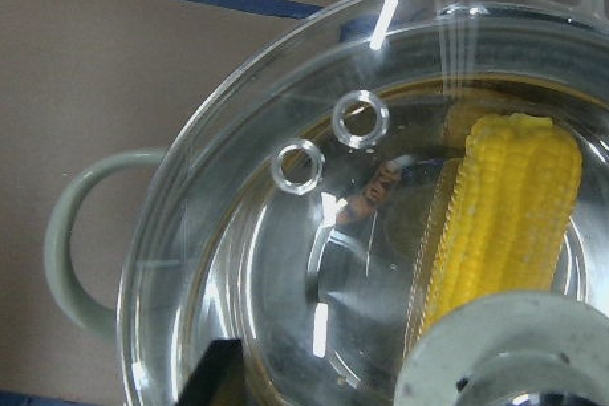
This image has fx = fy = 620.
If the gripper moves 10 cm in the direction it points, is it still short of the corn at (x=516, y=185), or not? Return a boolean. False
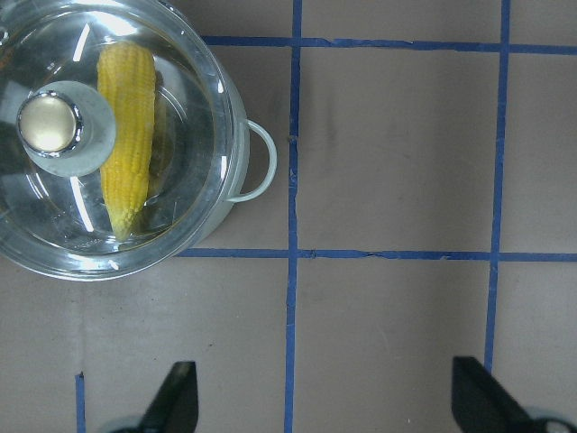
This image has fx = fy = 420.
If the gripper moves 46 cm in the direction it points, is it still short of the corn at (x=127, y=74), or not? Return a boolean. False
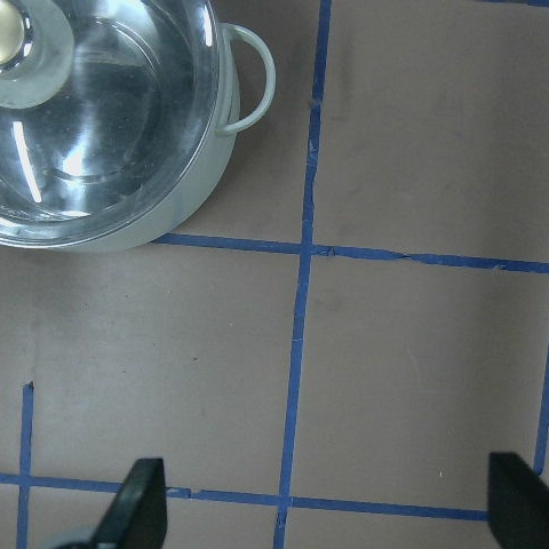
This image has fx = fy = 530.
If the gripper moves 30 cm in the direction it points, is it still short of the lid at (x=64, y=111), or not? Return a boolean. False
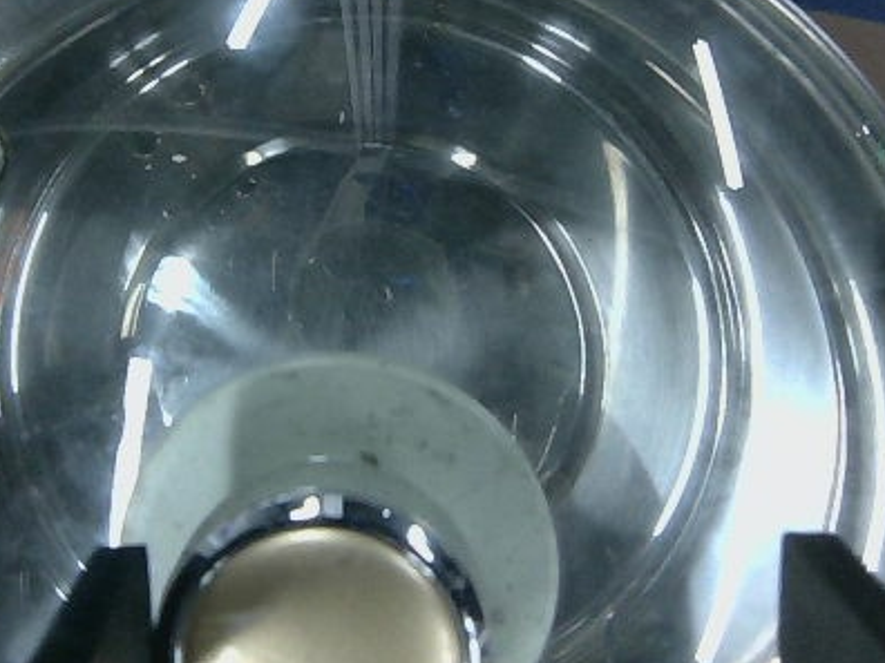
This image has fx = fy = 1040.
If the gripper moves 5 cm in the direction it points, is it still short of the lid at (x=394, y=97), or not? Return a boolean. True
